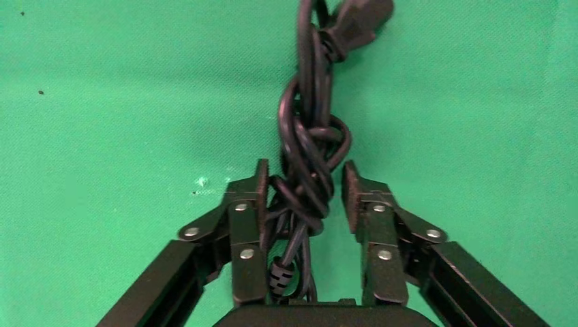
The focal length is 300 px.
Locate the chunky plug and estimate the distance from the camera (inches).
x=358, y=20, 5.7in
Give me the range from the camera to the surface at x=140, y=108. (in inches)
7.0
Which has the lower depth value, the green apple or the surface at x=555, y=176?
No green apple in view.
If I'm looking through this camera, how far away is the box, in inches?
Not found.
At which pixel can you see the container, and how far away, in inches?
Not in frame.
